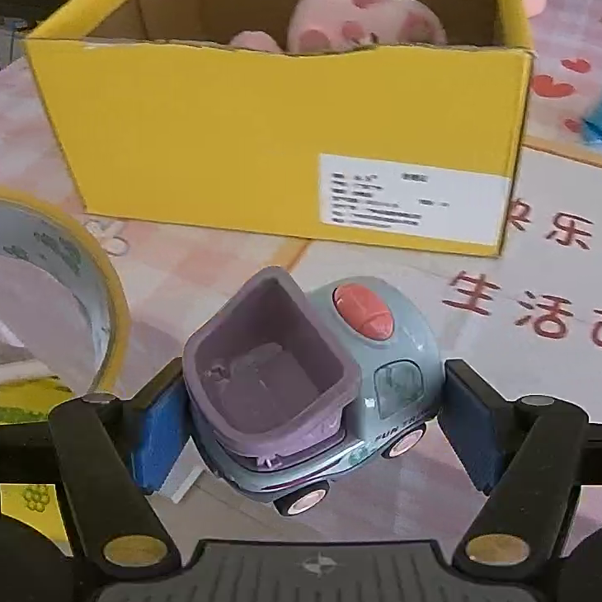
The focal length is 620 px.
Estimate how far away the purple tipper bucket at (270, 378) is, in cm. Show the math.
Physical size ≈ 2.9 cm
Edges: (207, 422), (329, 329)
Apparent size = √((329 - 207)² + (422 - 329)²) = 153 px
Distance from the camera = focal length × physical size / apparent size = 620 × 2.9 / 153 = 11.8 cm
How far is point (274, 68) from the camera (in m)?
0.256
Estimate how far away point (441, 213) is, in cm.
29.5
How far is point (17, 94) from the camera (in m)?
0.475
